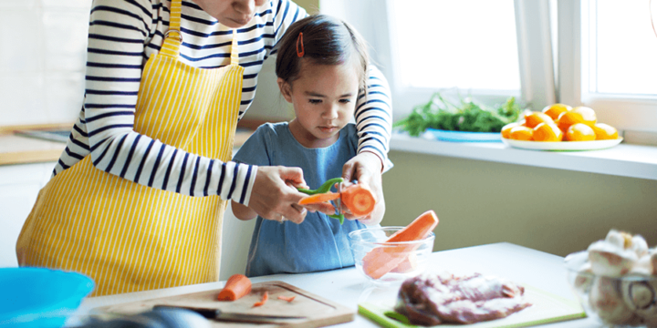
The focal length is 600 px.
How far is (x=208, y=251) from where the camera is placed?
1.26 meters

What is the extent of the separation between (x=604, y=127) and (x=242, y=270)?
4.36ft

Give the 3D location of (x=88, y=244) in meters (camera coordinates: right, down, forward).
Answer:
(-0.45, 0.15, 1.11)

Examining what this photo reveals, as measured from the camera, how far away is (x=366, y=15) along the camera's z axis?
7.47ft

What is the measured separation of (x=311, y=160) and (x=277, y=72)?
206 mm

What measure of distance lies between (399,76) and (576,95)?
0.75 m

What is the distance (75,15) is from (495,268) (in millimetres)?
2083

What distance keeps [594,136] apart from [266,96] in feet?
4.66

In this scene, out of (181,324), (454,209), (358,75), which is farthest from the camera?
(454,209)

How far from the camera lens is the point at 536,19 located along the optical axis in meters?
1.65

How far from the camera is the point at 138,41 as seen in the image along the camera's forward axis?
1.02 meters

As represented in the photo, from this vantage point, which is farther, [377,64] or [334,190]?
[377,64]

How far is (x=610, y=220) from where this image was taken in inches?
53.8

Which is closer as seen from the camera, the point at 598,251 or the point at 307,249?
the point at 598,251

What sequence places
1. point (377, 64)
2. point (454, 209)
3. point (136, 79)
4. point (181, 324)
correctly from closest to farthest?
point (181, 324)
point (136, 79)
point (454, 209)
point (377, 64)

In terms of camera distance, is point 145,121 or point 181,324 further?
point 145,121

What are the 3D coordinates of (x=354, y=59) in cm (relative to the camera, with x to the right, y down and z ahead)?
(5, -21, 121)

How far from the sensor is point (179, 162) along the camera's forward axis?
1.01 meters

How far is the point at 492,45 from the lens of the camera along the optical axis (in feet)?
6.25

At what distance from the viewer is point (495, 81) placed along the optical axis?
1.93 metres

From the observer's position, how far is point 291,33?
4.03 ft

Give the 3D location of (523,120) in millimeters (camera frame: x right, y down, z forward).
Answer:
(513, -114, 1572)

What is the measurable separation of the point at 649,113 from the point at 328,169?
821 millimetres
